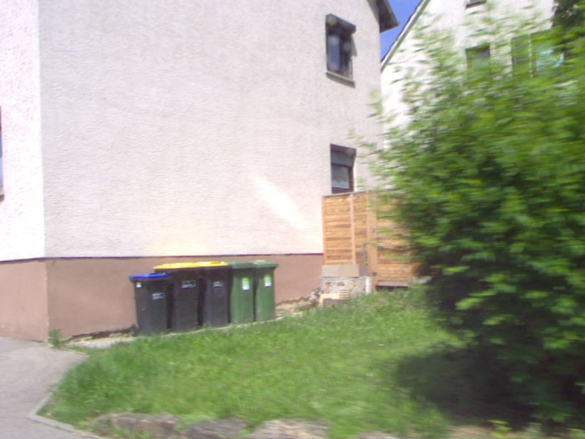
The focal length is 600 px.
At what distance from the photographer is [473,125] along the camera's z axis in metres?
3.80

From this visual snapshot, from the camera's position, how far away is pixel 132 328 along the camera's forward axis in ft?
31.7

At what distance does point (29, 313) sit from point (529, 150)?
812 cm

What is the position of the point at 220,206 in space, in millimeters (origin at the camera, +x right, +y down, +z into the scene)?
(-1317, -213, 11179)

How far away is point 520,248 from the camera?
349cm

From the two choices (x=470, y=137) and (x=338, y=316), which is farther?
(x=338, y=316)

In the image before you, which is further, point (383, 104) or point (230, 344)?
point (230, 344)

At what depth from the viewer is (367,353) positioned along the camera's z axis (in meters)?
6.68

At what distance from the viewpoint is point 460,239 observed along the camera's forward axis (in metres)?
3.66

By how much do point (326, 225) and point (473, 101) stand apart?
31.2 feet

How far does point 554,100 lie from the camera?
13.0 feet

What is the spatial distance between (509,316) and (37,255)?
7.42 meters

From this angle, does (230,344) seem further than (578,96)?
Yes

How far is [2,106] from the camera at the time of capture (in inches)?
401

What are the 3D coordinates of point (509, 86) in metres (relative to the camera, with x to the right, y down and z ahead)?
(1.30, -0.76, 3.57)

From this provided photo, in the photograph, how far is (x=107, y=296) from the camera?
30.7ft

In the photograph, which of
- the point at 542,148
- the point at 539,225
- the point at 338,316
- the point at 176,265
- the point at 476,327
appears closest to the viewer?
the point at 542,148

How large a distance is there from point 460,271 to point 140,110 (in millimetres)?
7613

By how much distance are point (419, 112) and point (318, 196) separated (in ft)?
30.6

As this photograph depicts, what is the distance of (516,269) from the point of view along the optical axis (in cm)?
348

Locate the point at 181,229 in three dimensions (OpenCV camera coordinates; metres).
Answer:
(-1.91, 0.17, 10.48)

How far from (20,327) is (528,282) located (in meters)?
8.38

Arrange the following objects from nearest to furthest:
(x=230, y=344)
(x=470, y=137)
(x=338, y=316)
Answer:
1. (x=470, y=137)
2. (x=230, y=344)
3. (x=338, y=316)
